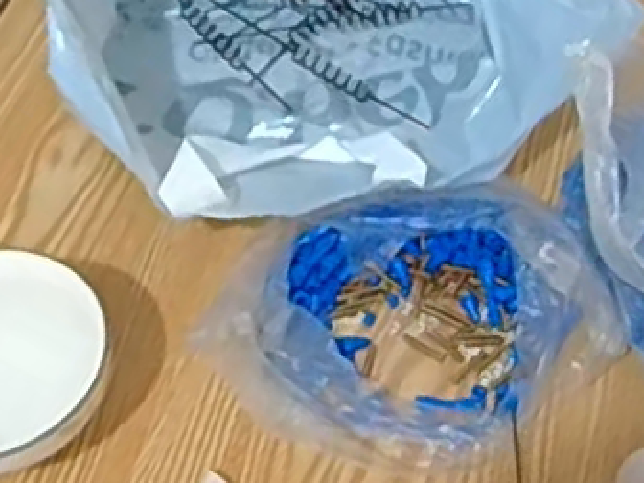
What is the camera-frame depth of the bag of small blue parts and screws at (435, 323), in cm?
55.7
